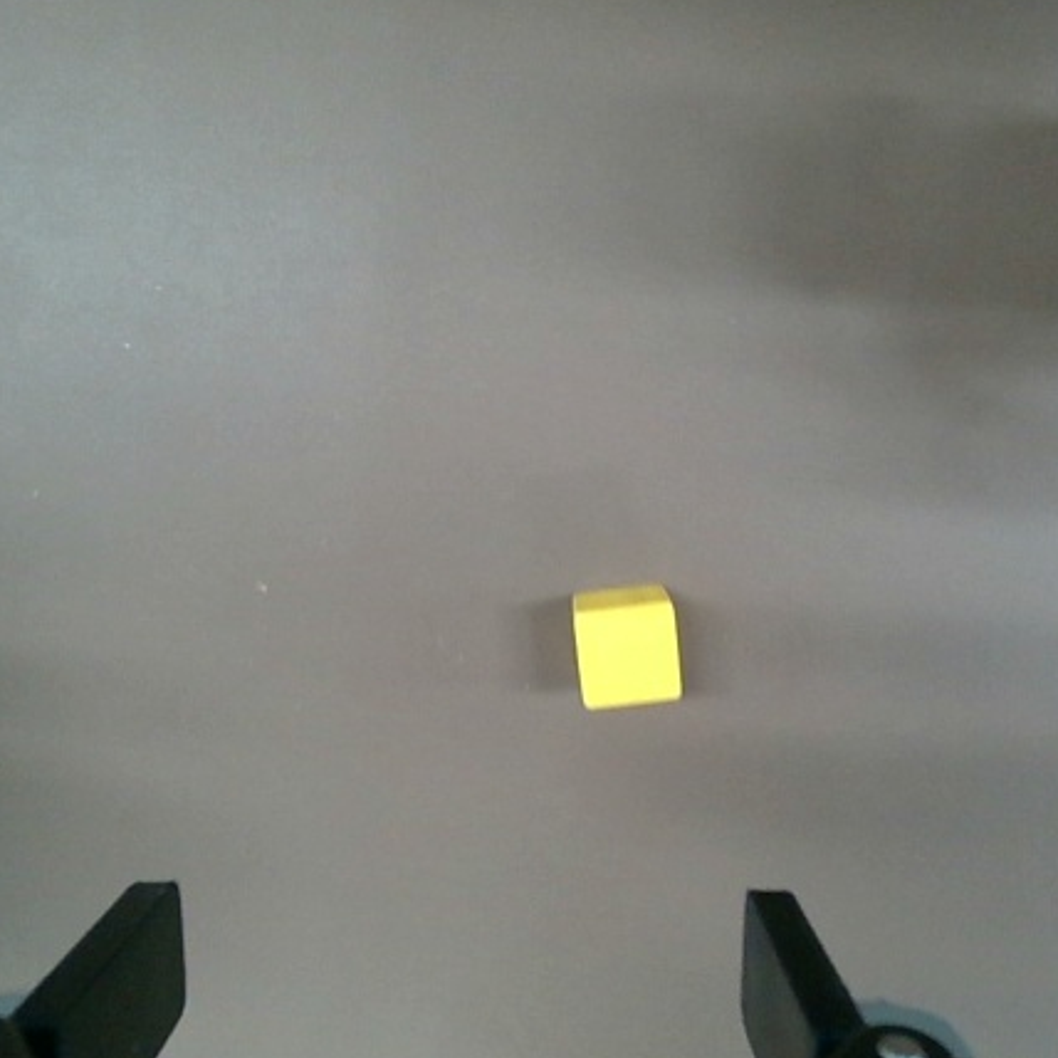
Could you estimate how far the block is from the camera?
472 mm
Give me the width of the block, please.
50 mm
